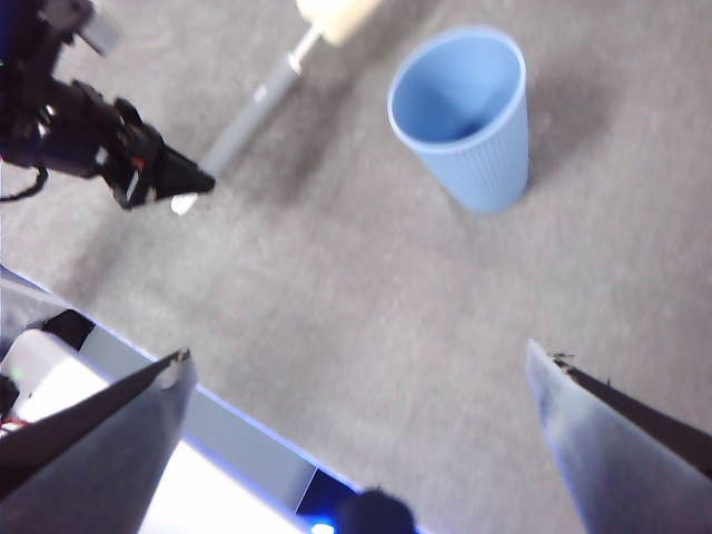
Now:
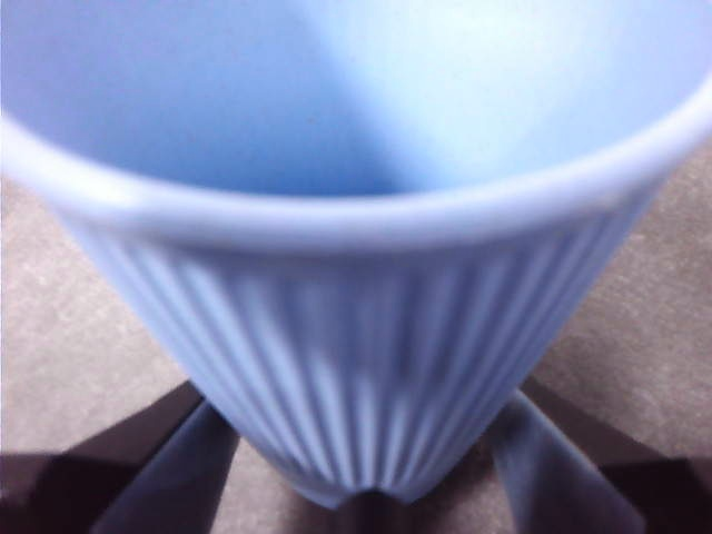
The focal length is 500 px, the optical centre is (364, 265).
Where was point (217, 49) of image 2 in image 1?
[425, 73]
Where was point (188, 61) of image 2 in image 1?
[419, 79]
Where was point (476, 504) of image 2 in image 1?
[525, 196]
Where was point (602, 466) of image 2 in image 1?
on the gripper
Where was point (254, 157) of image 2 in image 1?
[436, 100]
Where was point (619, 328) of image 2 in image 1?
[569, 126]
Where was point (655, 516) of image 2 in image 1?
on the gripper
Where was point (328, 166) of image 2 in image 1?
[455, 96]
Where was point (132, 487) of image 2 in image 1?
on the gripper
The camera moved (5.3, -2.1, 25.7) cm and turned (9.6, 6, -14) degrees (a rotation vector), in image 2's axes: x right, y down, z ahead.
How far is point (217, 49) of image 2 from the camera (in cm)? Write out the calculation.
In image 1: (425, 73)
Lens distortion: small
With the camera's turn undone = (425, 73) rotated by (-9.6, -6, 14) degrees = (403, 178)
Parallax in x = 403 - 217 = 186 px
Pixels from centre = 403 - 364 = 39 px
Depth = (focal length · move right - pixels from centre · move ahead) / parallax = (500 · 5.3 - 39 · 25.7) / 186 = (2650 - 1002.3) / 186 = 1647.7 / 186 = 8.9 cm
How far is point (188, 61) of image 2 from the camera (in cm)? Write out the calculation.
In image 1: (419, 79)
Lens distortion: small
With the camera's turn undone = (419, 79) rotated by (-9.6, -6, 14) degrees = (397, 182)
Parallax in x = 397 - 188 = 209 px
Pixels from centre = 397 - 364 = 33 px
Depth = (focal length · move right - pixels from centre · move ahead) / parallax = (500 · 5.3 - 33 · 25.7) / 209 = (2650 - 848.1) / 209 = 1801.9 / 209 = 8.6 cm
